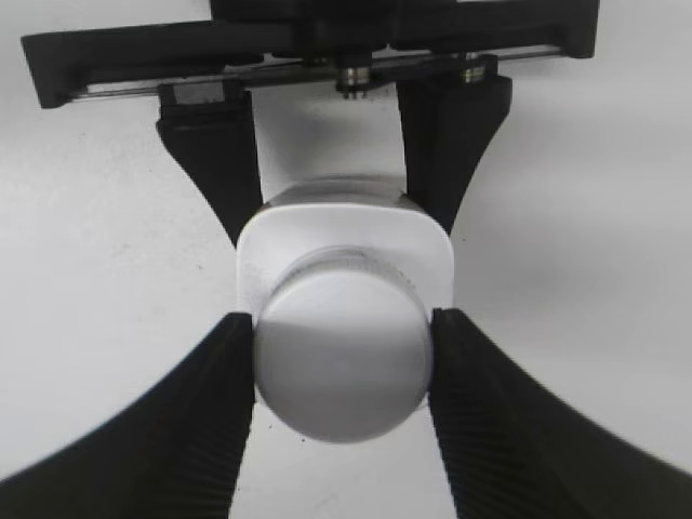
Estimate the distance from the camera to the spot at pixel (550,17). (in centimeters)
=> 13.1cm
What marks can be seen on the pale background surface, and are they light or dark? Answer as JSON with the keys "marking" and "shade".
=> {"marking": "small specks", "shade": "dark"}
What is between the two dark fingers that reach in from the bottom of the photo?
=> A smooth, round white object that looks like a cap is between them.
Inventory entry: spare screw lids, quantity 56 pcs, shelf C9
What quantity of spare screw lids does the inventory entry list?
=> 56 pcs
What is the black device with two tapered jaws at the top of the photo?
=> Another gripper
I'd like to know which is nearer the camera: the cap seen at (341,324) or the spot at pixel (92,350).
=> The cap seen at (341,324)
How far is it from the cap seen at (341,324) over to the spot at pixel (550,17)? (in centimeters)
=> 9.2cm
